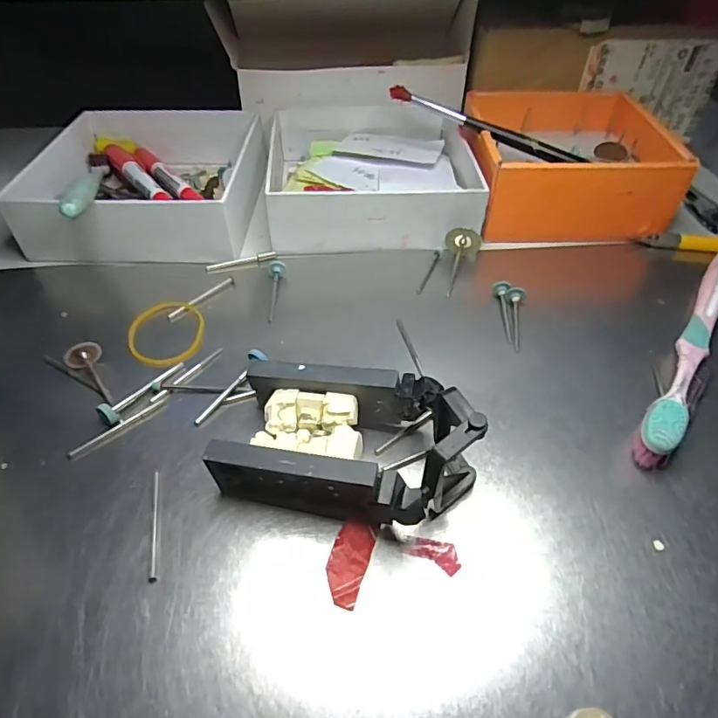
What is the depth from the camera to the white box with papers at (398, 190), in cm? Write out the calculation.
Edges: (265, 194), (488, 187)
True size across the view ≈ 15.4 cm
Size in pixels = √((488 - 265)² + (194 - 187)²) = 223 px
Focal length ≈ 510 px
Distance from the camera = focal length × true size / size in pixels = 510 × 15.4 / 223 = 35.2 cm
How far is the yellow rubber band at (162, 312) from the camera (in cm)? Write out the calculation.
Edges: (127, 333), (204, 333)
True size across the view ≈ 4.0 cm
Size in pixels = 204 - 127 = 77 px
Distance from the camera = focal length × true size / size in pixels = 510 × 4.0 / 77 = 26.5 cm
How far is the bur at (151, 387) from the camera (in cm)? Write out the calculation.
Edges: (96, 411), (183, 365)
True size across the view ≈ 4.5 cm
Size in pixels = √((183 - 96)² + (411 - 365)²) = 98 px
Distance from the camera = focal length × true size / size in pixels = 510 × 4.5 / 98 = 23.4 cm
